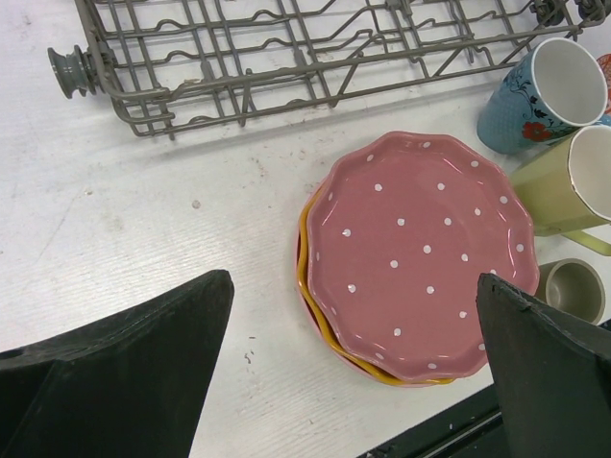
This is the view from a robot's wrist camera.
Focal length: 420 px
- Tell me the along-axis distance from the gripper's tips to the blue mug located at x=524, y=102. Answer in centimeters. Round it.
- 23 centimeters.
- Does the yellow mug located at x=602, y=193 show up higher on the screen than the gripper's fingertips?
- Yes.
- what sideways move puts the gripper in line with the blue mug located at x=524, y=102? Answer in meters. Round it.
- 0.14 meters to the right.
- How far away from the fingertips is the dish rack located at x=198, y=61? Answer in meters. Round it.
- 0.30 meters.
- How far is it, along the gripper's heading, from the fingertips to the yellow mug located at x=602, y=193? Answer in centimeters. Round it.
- 18 centimeters.
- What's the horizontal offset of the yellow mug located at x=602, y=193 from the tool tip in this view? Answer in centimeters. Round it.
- 21 centimeters to the right.
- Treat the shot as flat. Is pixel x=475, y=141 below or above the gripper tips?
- Above.
